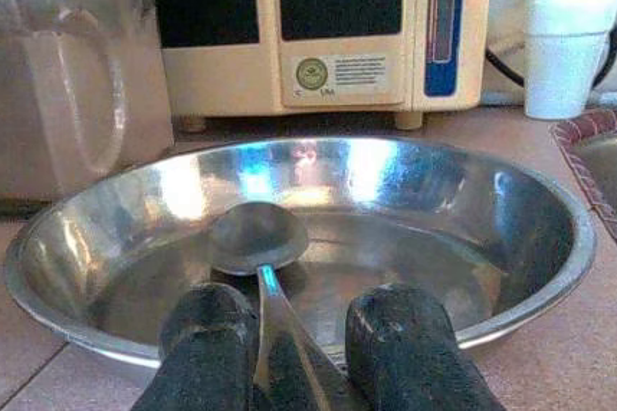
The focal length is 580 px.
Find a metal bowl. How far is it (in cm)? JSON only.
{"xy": [475, 227], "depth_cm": 21.9}
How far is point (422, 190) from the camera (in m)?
0.241
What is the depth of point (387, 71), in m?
0.349
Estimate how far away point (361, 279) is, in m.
0.221
